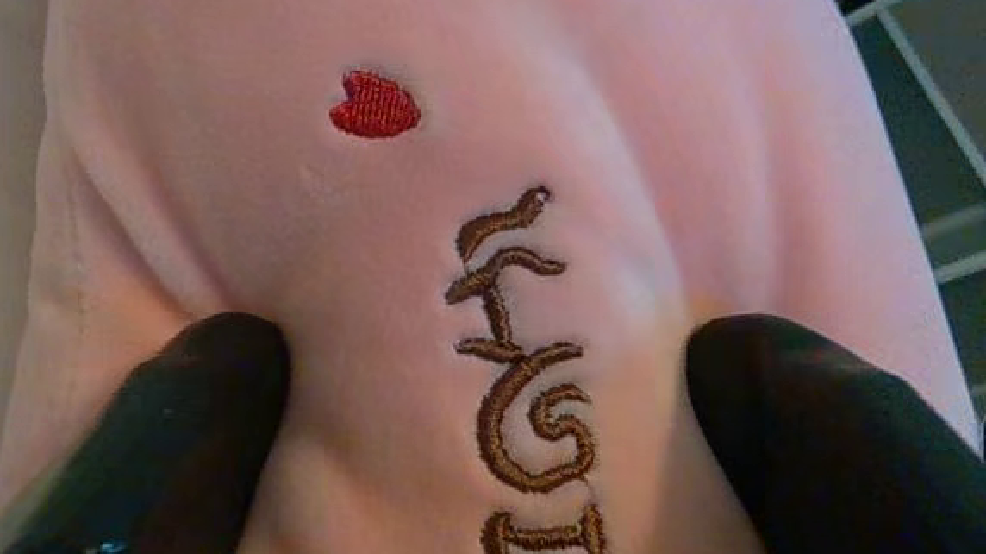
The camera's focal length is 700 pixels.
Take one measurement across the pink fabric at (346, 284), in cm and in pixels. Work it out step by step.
Real size: about 14.3 cm
Edges: (31, 284), (933, 284)
Size in pixels = 933 - 31 = 902 px
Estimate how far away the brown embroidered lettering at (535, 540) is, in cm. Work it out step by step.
Real size: about 1.4 cm
Edges: (483, 545), (602, 534)
Size in pixels = sqrt((602 - 483)^2 + (545 - 534)^2) = 120 px
Depth = focal length * real size / size in pixels = 700 * 1.4 / 120 = 8.2 cm
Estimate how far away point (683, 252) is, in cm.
10.1
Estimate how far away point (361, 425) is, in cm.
8.3
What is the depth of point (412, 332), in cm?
8.3
